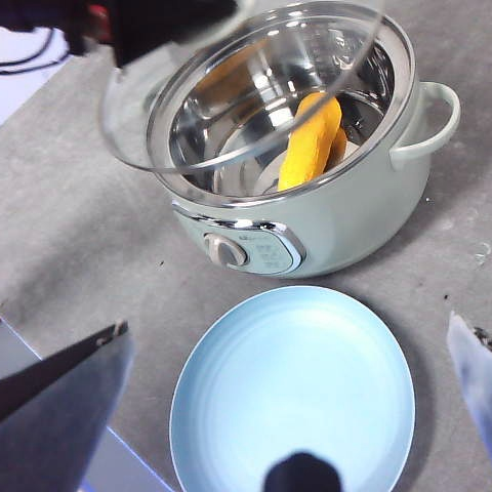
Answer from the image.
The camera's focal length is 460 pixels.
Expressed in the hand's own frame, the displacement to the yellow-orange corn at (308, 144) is 1.2 cm to the right, 0.7 cm up and 30.5 cm forward.
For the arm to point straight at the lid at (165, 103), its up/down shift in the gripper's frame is 3.9 cm up.
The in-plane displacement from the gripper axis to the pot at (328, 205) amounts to 2.5 cm to the right and 2.4 cm down.
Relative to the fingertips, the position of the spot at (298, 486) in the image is lower.
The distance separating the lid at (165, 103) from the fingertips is 36.1 cm.
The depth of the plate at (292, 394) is 38.4 cm.
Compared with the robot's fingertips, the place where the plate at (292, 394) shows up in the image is lower.
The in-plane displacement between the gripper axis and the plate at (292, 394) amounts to 0.2 cm to the left and 18.3 cm down.
